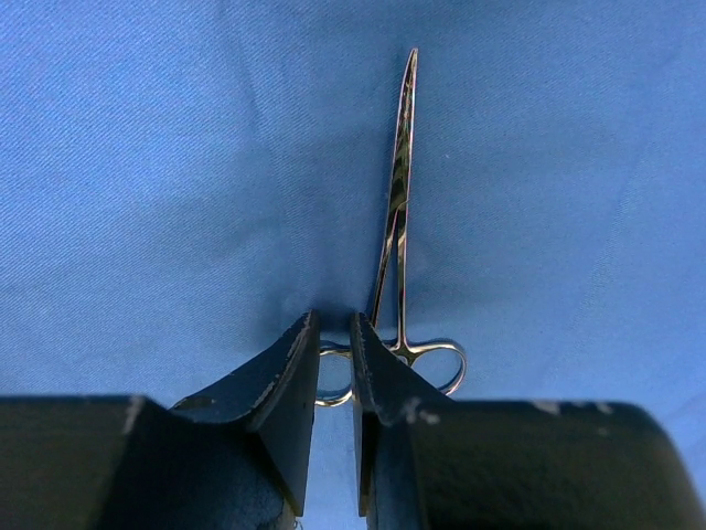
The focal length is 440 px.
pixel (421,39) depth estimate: 11 cm.
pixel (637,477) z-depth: 3 cm.
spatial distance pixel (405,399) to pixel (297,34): 9 cm.
